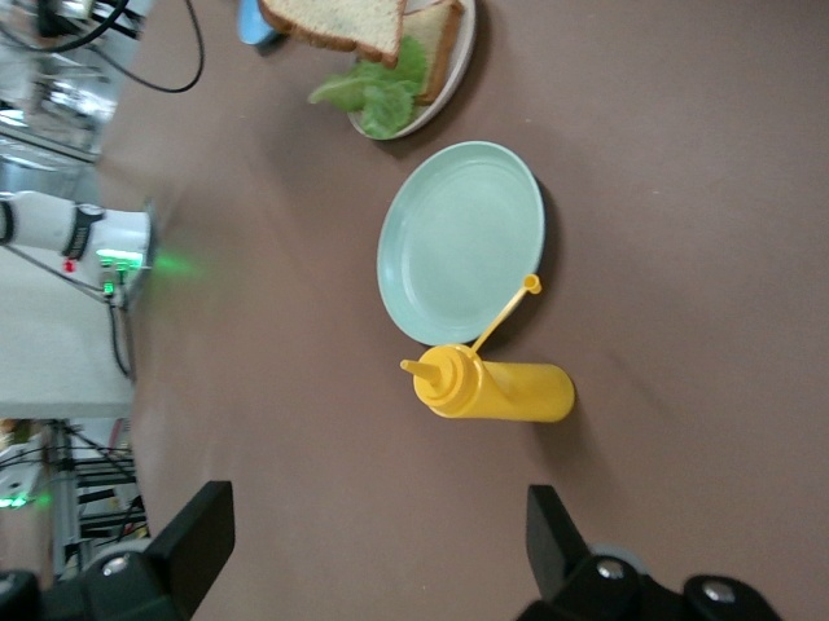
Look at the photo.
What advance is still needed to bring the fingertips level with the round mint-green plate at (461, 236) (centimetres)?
34.1 cm more.
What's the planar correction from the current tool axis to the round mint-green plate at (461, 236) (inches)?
Go 2.2 in to the right and 3.8 in up.
